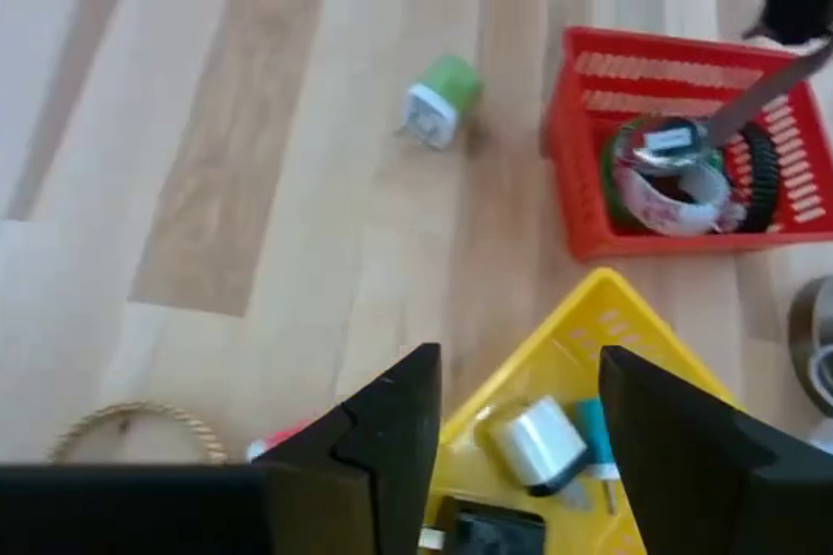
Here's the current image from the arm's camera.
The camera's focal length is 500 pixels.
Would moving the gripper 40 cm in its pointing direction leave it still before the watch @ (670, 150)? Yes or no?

No

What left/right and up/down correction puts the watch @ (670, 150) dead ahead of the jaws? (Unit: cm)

8.8 cm right, then 2.9 cm up

